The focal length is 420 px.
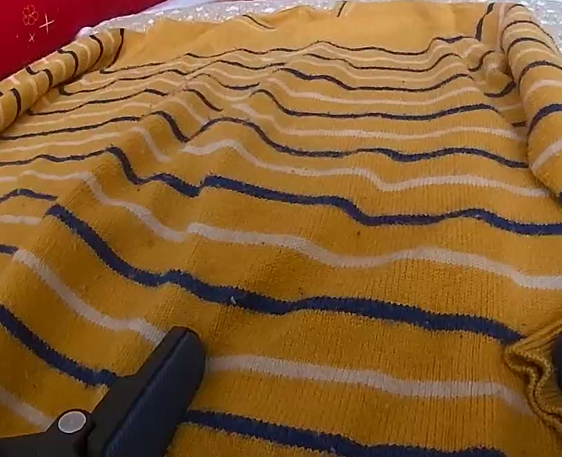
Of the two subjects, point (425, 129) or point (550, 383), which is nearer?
point (550, 383)

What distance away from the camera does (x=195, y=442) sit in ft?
0.304

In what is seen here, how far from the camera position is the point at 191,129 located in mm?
201

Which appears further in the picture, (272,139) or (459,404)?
(272,139)

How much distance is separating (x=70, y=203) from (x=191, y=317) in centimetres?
6.3

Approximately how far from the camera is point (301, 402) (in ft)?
0.320

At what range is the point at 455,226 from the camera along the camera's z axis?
13.1 centimetres

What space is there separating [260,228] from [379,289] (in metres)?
0.046

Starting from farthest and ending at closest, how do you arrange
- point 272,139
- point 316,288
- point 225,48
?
point 225,48 > point 272,139 > point 316,288

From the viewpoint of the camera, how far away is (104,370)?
0.109 meters

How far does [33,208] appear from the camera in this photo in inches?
7.27

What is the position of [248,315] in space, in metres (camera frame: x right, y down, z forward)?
(-0.010, 0.025, 0.120)

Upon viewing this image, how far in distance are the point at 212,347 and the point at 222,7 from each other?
21.70 inches

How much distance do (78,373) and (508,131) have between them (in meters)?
0.203

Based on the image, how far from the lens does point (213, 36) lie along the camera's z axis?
14.98 inches

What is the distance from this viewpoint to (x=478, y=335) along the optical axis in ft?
0.332

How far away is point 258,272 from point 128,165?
0.077 metres

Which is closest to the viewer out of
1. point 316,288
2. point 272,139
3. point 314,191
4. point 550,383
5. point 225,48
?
point 550,383

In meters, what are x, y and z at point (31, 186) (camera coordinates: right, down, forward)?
(-0.140, -0.020, 0.204)

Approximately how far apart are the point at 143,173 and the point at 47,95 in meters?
0.256

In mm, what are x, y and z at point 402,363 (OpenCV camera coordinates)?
(30, 35, 100)

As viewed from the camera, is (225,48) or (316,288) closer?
(316,288)

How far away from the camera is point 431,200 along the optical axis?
5.67 inches
